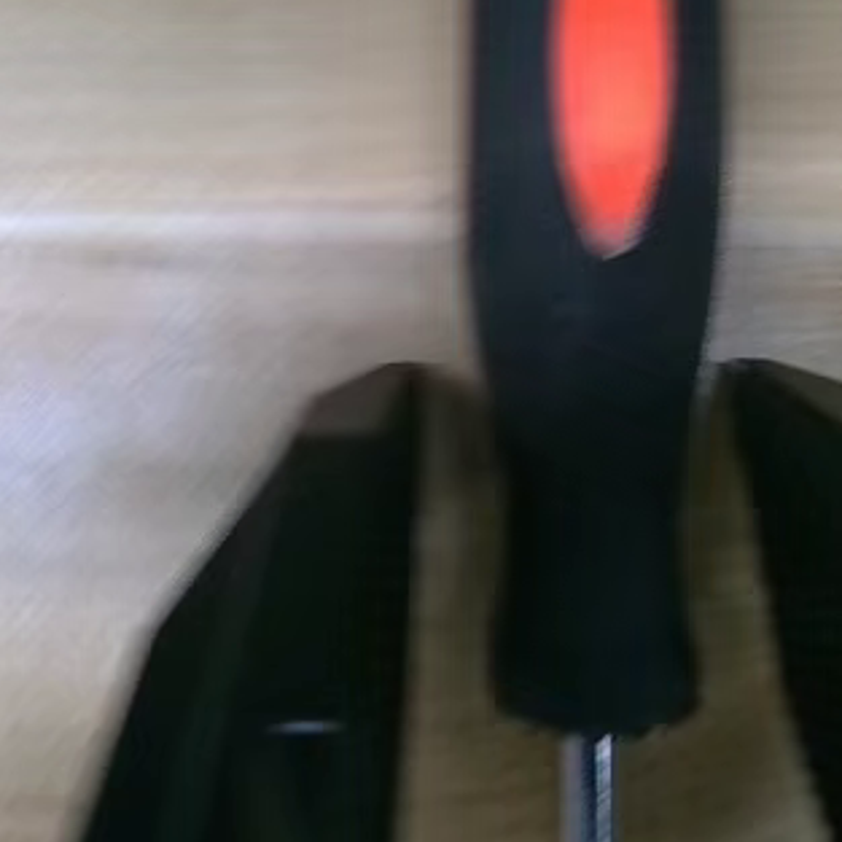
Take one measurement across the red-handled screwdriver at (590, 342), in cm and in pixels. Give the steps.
Physical size: about 2.1 cm
Endpoints: (480, 342), (700, 342)
Apparent size = 700 - 480 = 220 px
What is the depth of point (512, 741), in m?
0.097
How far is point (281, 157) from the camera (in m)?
0.107
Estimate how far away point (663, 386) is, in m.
0.099
